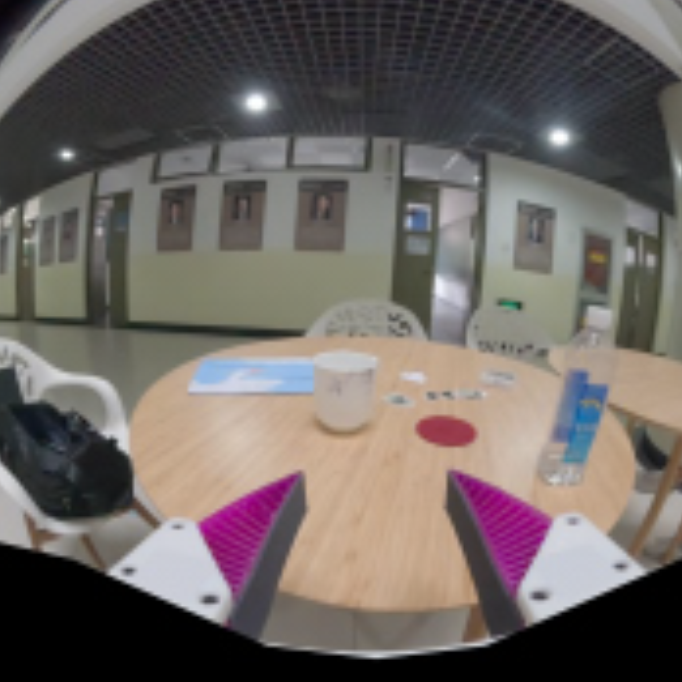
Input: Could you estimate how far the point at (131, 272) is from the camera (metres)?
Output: 3.818 metres or so.
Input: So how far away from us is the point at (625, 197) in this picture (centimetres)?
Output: Roughly 330.2 centimetres.
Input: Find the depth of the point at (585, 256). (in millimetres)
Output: The camera is 3569 millimetres from the point at (585, 256).
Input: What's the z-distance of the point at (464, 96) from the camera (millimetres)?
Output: About 2206 millimetres.
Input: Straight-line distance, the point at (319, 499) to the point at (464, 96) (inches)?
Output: It's about 122.2 inches.
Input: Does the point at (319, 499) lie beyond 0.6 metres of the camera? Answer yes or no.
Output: No.
